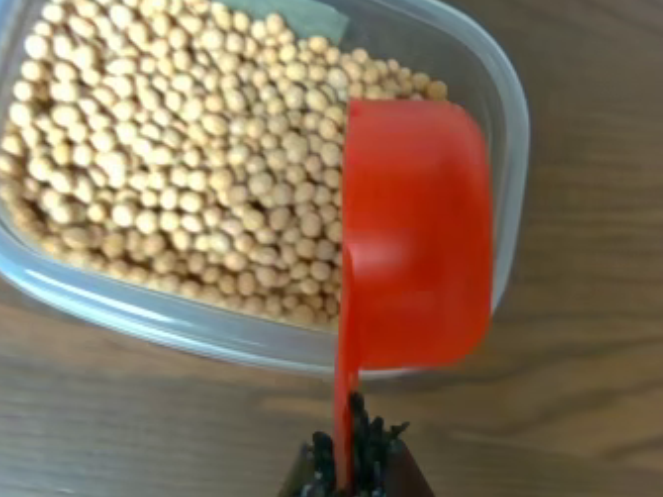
The spot at (x=596, y=309) has a depth from the camera of 11.0 inches.
The distance between the camera and the spot at (x=248, y=86) comes out to 8.1 inches.
As for the spot at (x=20, y=496) and the spot at (x=616, y=351), the farther away is the spot at (x=616, y=351).
The spot at (x=650, y=24) is at a depth of 12.4 inches.
The distance between the camera and the spot at (x=80, y=309) comes out to 6.5 inches.
